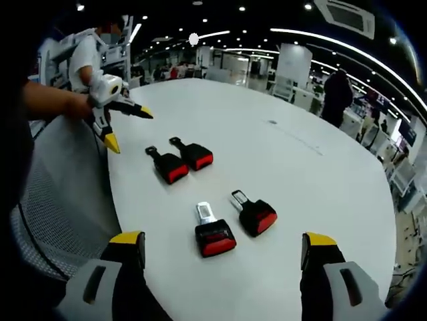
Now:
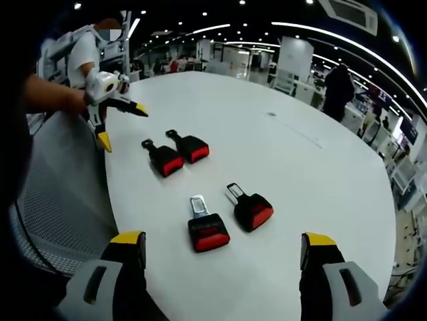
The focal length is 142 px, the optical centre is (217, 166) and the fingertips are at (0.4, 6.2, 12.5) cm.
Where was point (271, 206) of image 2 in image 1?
[274, 212]
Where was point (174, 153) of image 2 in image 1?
[178, 160]
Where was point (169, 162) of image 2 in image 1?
[174, 170]
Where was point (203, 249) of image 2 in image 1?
[210, 254]
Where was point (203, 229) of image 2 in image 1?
[210, 234]
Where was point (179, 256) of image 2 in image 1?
[187, 262]
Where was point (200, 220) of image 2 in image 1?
[207, 226]
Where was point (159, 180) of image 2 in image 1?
[164, 187]
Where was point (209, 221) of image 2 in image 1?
[216, 227]
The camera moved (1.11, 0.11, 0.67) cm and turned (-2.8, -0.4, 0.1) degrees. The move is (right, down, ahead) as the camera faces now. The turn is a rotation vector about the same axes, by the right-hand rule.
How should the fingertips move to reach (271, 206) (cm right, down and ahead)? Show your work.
In image 1: (274, 212)
Lens distortion: small
With the camera's turn undone = (274, 212) rotated by (2.8, 0.4, -0.1) degrees = (274, 204)
Shift in x = 274 − 271 = 3 px, too small to triangulate
Depth by eye ≈ 20.6 cm
Right of the camera ≈ 8.4 cm
Down from the camera ≈ 6.4 cm
Offset = (right, down, depth) − fingertips = (8.4, 6.4, 20.6) − (0.4, 6.2, 12.5) = (8.0, 0.2, 8.1) cm
Would the fingertips close on that exact spot? no
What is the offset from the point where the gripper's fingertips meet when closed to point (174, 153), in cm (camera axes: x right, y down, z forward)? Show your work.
In image 1: (178, 160)
Lens distortion: small
With the camera's turn undone = (178, 160) rotated by (2.8, 0.4, -0.1) degrees = (179, 153)
Shift in x = 179 − 174 = 5 px, too small to triangulate
Depth by eye ≈ 27.9 cm
Right of the camera ≈ -8.9 cm
Down from the camera ≈ -2.6 cm
Offset = (right, down, depth) − fingertips = (-8.9, -2.6, 27.9) − (0.4, 6.2, 12.5) = (-9.3, -8.8, 15.4) cm
Would the fingertips close on that exact spot? no
